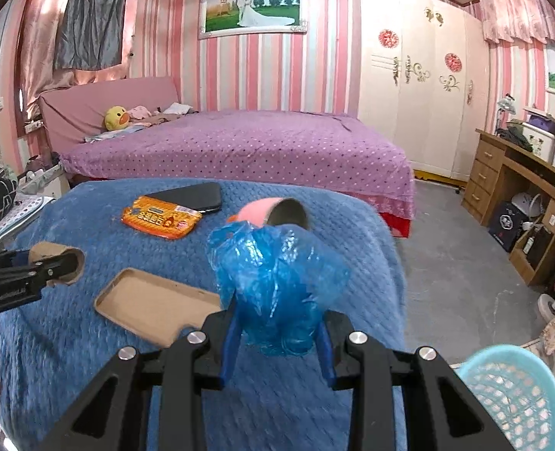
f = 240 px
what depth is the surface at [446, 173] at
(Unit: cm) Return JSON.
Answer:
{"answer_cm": 207.5}
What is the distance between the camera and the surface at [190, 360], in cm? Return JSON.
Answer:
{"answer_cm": 6.1}
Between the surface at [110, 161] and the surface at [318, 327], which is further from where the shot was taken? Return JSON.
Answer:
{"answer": "surface at [110, 161]"}
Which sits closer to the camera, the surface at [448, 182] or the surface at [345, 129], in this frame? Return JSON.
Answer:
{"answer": "surface at [345, 129]"}
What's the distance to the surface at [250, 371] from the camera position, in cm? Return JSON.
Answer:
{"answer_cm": 16.3}
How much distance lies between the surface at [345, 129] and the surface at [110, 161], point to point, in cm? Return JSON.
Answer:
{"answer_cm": 136.3}
